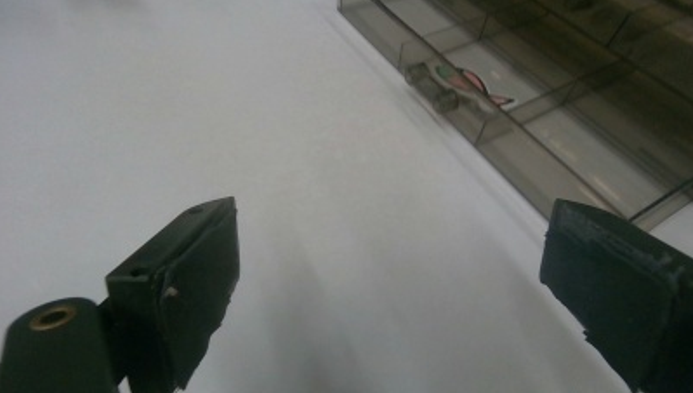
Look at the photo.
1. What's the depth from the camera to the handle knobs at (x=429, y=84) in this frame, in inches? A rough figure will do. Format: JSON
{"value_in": 8}
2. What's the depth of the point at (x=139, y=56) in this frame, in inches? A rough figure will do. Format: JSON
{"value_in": 9}
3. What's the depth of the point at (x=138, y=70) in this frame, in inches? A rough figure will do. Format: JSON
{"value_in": 9}
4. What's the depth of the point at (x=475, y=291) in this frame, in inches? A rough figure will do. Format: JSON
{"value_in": 6}
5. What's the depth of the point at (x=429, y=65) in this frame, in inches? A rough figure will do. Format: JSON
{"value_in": 8}
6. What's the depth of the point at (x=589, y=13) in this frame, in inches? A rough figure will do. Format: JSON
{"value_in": 8}
